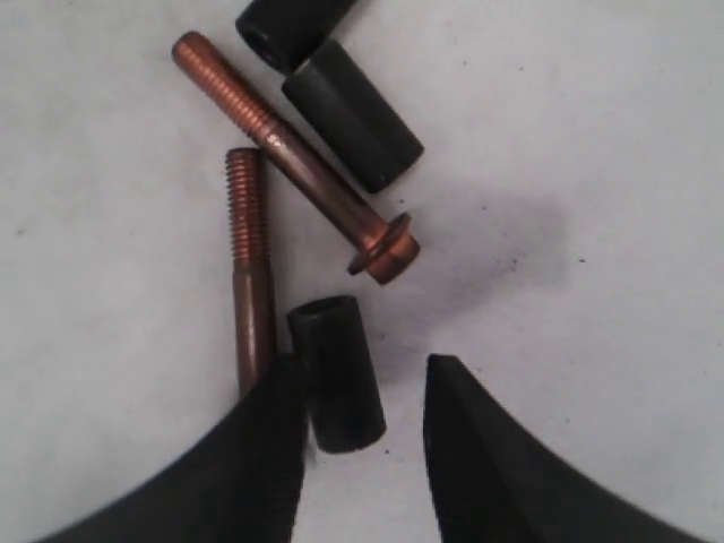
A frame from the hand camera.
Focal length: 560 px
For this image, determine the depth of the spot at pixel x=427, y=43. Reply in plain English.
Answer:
153mm or so.
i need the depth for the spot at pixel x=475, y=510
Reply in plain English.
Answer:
The spot at pixel x=475, y=510 sits about 78mm away.
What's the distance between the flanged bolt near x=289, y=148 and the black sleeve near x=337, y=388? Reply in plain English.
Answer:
It comes to 56mm.
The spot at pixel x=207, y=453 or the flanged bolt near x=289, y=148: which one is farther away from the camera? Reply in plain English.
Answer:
The flanged bolt near x=289, y=148 is the more distant one.
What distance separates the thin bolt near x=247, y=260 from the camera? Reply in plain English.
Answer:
Around 129mm.
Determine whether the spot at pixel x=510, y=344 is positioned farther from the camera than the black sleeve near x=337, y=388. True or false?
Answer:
true
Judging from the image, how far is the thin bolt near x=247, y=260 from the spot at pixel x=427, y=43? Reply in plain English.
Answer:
The distance is about 77mm.
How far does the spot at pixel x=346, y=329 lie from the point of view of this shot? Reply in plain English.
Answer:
126mm, roughly.
